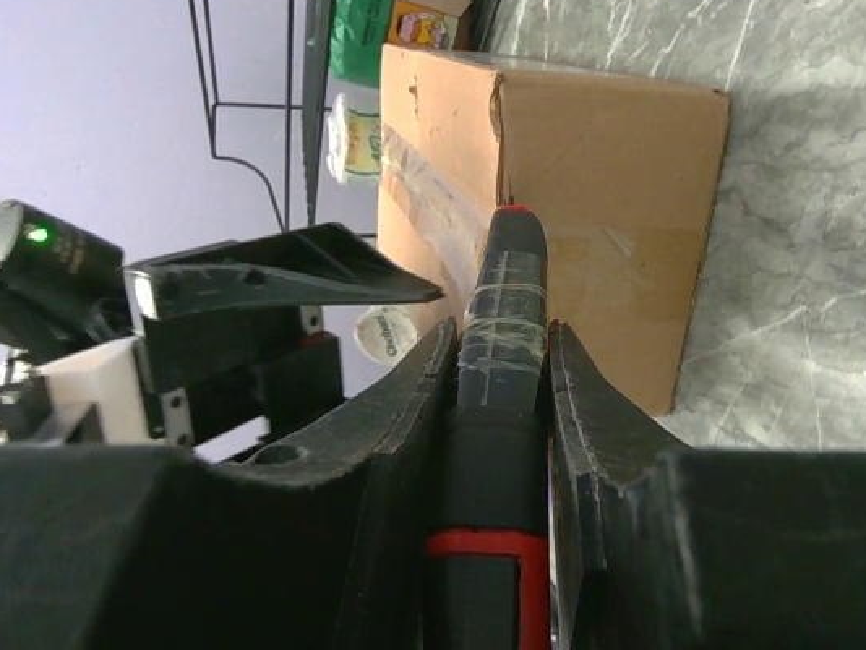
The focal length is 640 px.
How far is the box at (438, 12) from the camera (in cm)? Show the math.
Real span ≈ 6.6 cm
Endpoints: (393, 8), (469, 15)
Apparent span = sqrt((469 - 393)^2 + (15 - 8)^2) = 76 px
Distance = focal length * real span / apparent span = 640 * 6.6 / 76 = 55.6 cm
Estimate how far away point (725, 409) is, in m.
0.282
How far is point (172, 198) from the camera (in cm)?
86.1
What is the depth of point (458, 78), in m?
0.279
